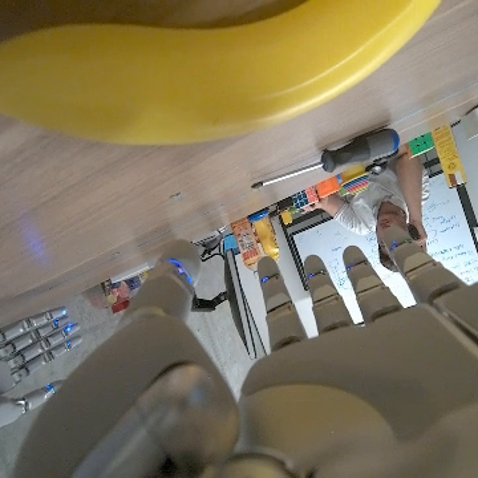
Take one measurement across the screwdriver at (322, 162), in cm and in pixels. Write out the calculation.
Actual size ~ 21.0 cm
Endpoints: (251, 186), (399, 137)
Size in pixels = sqrt((399 - 251)**2 + (186 - 137)**2) = 156 px
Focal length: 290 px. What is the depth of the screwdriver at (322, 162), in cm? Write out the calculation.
Distance = focal length * actual size / size in pixels = 290 * 21.0 / 156 = 39.0 cm
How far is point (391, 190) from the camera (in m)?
1.454
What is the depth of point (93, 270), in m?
0.585
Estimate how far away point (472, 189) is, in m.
2.135
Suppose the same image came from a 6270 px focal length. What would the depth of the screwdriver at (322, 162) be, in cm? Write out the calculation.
Distance = focal length * actual size / size in pixels = 6270 * 21.0 / 156 = 844.0 cm
